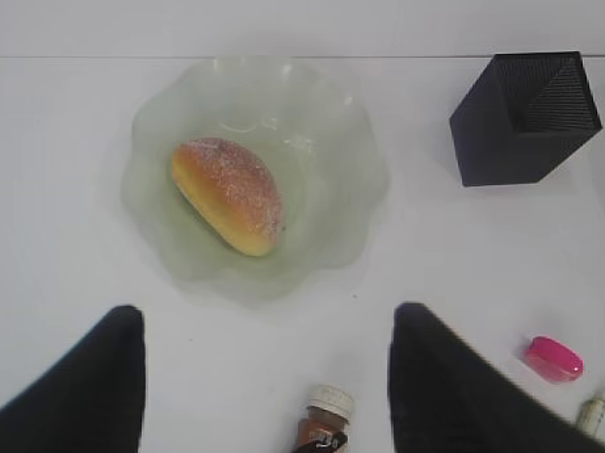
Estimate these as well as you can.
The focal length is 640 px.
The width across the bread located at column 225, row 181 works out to 6.7 centimeters.
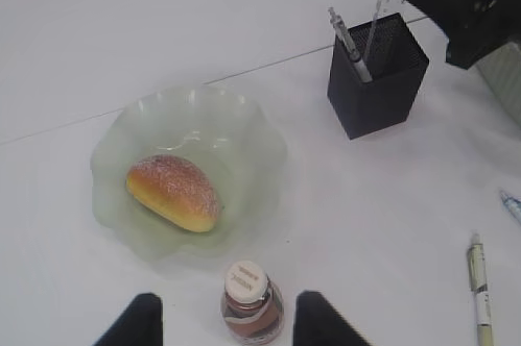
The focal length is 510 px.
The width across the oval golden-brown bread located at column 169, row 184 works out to 6.5 centimeters.
